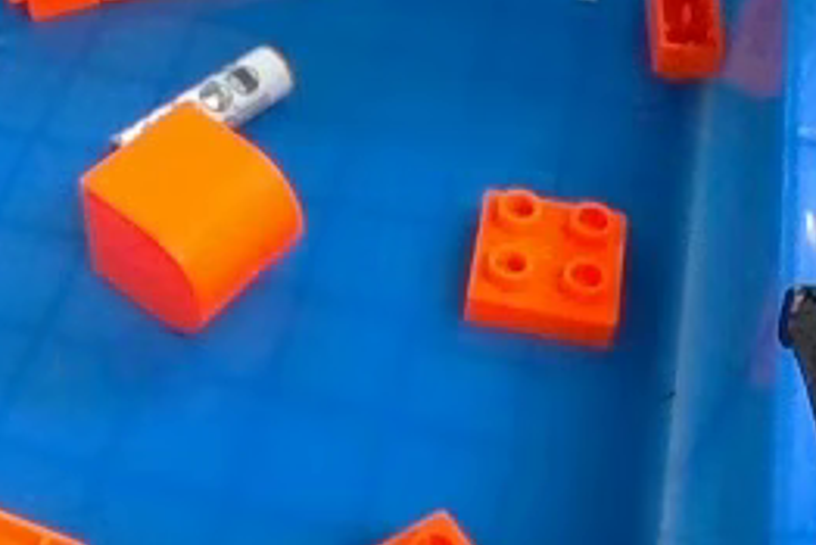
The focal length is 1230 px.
- Scanning sideways across the image, starting from which edge, left or right, would the rounded orange brick located at <191, 222> turn up later?
a. left b. right
- b.
- If this photo were cut into a left photo and a right photo, which one, right or left, would the blue bin located at <805, 126> mostly be missing from?
a. right b. left
- b.
- If you counted objects on each side of the photo's vertical midline, which side's count, right or left, would leave out the rounded orange brick located at <191, 222>?
a. left b. right
- b.
